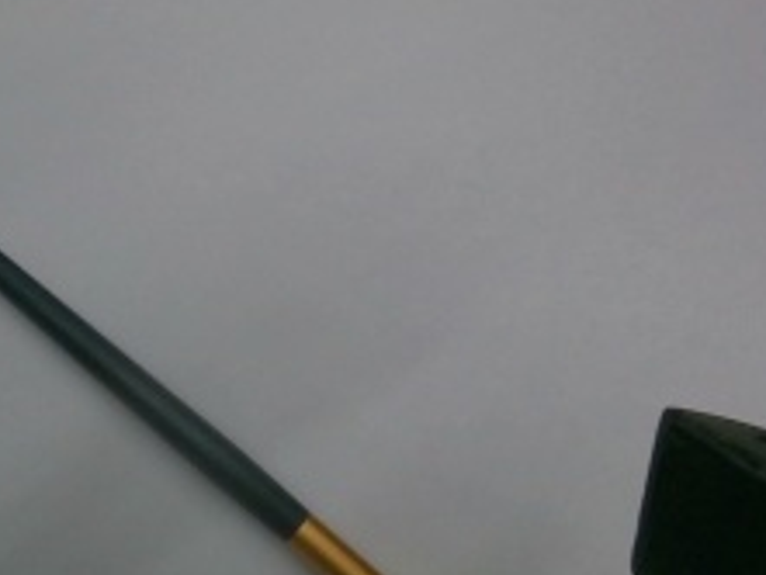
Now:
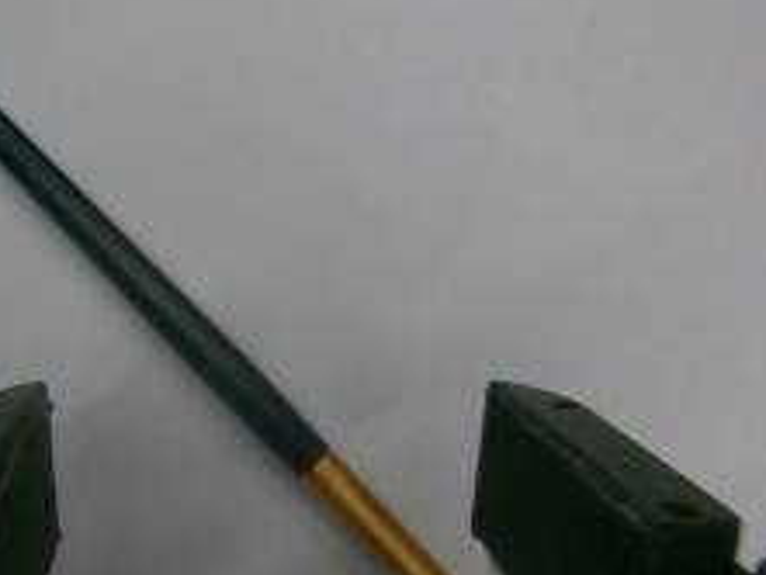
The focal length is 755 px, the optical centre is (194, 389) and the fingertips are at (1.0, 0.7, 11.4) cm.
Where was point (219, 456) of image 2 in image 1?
[198, 523]
